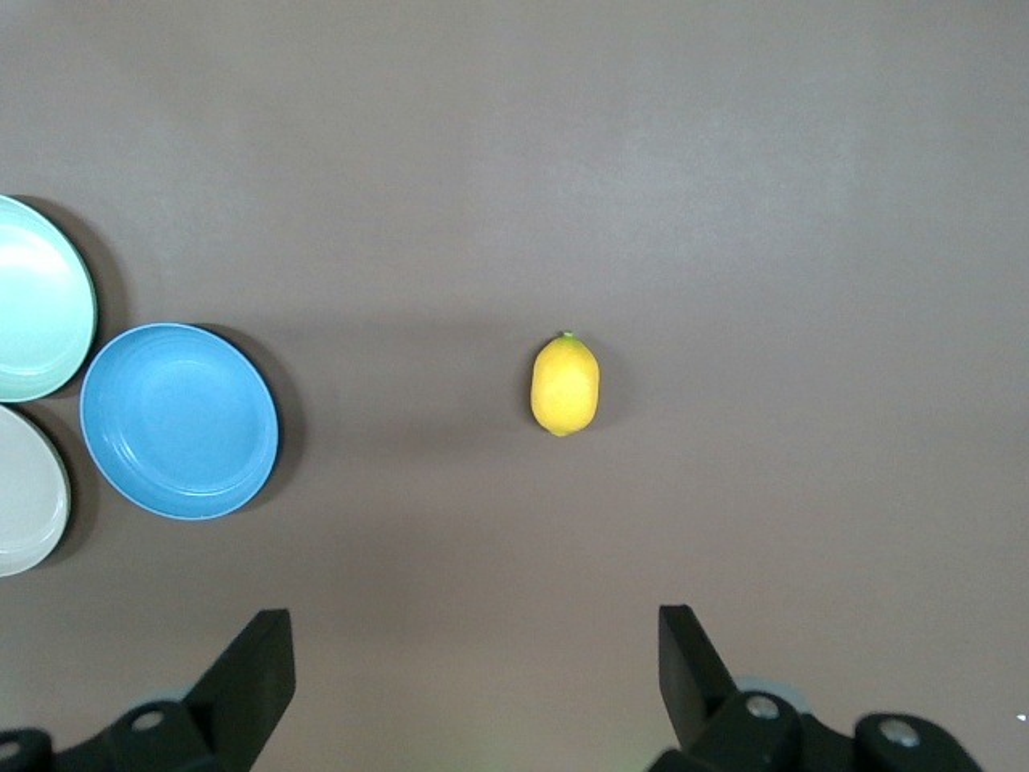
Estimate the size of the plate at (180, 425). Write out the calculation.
True size ~ 19.4 cm
Edges: (81, 421), (277, 421)
Apparent size = 277 - 81 = 196 px
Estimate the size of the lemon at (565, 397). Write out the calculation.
True size ~ 8.8 cm
Edges: (565, 333), (565, 435)
Apparent size = 435 - 333 = 102 px
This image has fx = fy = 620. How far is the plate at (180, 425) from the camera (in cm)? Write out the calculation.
Distance = focal length * true size / apparent size = 620 * 19.4 / 196 = 61.4 cm
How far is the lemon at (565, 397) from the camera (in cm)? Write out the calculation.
Distance = focal length * true size / apparent size = 620 * 8.8 / 102 = 53.5 cm
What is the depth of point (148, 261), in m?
0.589
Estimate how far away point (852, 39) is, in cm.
50.8
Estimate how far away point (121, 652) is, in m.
0.686
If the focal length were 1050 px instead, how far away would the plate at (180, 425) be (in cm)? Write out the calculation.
Distance = focal length * true size / apparent size = 1050 * 19.4 / 196 = 103.9 cm
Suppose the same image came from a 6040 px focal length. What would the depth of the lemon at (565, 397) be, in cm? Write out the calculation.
Distance = focal length * true size / apparent size = 6040 * 8.8 / 102 = 521.1 cm
